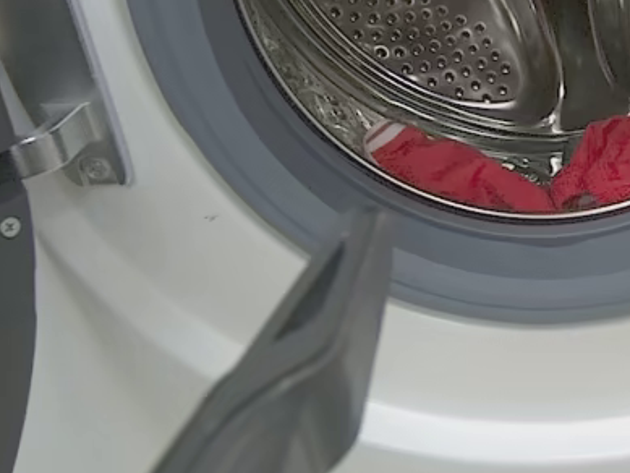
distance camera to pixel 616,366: 16.1 in
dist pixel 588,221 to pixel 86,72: 10.5 in
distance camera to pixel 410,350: 17.0 in
